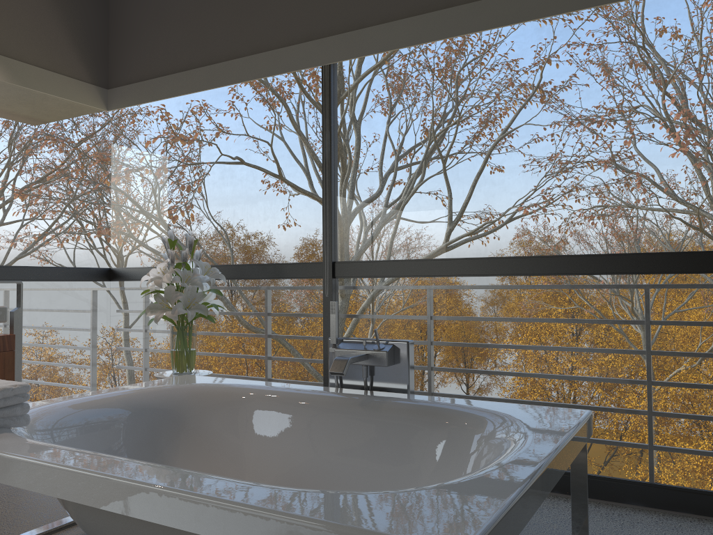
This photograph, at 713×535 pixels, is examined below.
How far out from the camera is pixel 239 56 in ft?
12.4

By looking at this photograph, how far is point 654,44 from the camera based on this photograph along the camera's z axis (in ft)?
14.8

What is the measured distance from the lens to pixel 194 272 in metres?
3.24

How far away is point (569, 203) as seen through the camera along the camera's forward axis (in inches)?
176

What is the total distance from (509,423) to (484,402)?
0.32 m

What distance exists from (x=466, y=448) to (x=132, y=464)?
111cm

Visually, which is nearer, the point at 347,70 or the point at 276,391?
the point at 276,391

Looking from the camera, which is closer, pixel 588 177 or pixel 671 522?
pixel 671 522

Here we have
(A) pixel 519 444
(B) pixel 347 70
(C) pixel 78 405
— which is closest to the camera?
(A) pixel 519 444

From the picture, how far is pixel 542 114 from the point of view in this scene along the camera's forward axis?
4644 mm

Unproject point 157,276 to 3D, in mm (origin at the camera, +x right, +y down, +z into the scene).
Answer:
(-1058, 79, 3286)

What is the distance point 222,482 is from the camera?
142 centimetres

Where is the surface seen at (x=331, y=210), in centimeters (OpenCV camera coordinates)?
(-14, -28, 342)

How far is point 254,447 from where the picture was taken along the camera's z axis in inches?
102

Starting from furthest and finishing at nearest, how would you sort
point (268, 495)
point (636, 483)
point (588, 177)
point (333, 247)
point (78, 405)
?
point (588, 177) > point (333, 247) > point (636, 483) > point (78, 405) > point (268, 495)

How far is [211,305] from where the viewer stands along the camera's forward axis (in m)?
3.38

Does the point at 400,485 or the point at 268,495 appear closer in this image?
the point at 268,495

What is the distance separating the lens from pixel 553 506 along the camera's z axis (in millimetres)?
2638

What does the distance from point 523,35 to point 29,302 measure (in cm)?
508

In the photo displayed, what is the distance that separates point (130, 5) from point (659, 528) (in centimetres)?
433

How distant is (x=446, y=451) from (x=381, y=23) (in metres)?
2.24

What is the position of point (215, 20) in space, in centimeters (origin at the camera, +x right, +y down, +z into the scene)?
(-88, -151, 387)

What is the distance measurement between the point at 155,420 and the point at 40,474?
106cm
